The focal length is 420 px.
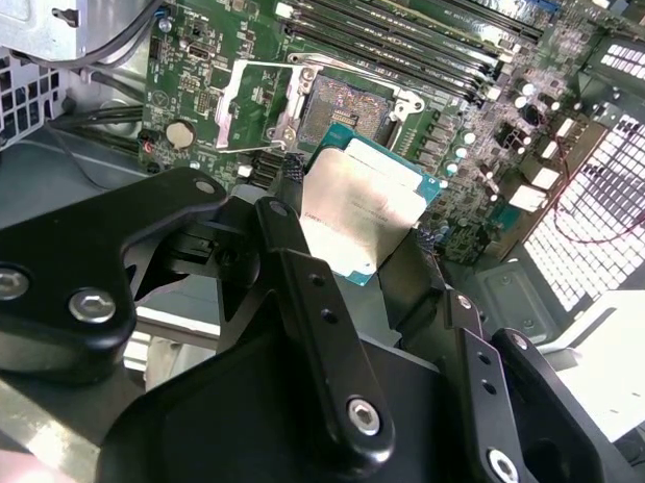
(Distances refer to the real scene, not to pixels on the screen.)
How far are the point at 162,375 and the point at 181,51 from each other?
12.36 inches

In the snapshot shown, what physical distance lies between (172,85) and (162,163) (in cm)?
6.4

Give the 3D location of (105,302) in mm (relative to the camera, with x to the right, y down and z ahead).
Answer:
(-33, 9, 63)

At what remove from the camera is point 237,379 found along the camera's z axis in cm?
6.5

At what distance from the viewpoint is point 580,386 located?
0.832 ft

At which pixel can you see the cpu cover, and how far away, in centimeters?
[248,98], 29.9 centimeters

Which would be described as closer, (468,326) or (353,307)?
(468,326)

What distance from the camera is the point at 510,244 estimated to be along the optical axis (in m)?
0.337

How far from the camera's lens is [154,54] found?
11.03 inches

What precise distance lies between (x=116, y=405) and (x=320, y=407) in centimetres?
3.0

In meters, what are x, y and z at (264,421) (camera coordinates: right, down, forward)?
(-0.009, 0.027, 0.061)

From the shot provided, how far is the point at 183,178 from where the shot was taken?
0.103 m

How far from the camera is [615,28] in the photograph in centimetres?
24.3

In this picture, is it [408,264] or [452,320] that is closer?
[452,320]

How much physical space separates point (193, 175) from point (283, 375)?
60 millimetres

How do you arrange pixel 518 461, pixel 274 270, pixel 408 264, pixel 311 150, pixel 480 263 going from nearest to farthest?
1. pixel 518 461
2. pixel 274 270
3. pixel 408 264
4. pixel 311 150
5. pixel 480 263

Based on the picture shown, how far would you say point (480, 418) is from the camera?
0.074 m

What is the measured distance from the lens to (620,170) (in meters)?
0.259
